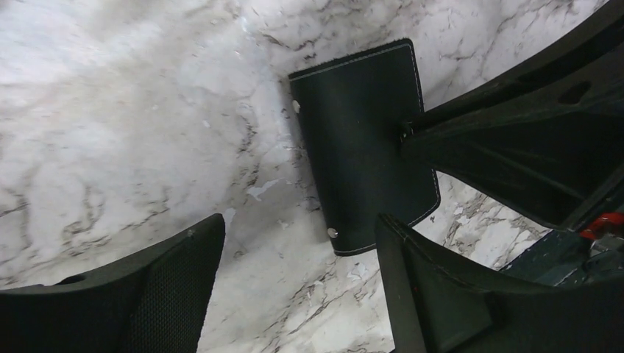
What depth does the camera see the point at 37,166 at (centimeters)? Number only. 13.4
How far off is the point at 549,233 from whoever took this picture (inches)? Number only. 11.7
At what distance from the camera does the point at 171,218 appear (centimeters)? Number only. 16.1
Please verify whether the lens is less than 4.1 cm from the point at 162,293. no
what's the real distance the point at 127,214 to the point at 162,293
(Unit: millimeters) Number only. 84
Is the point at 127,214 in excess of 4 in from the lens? yes
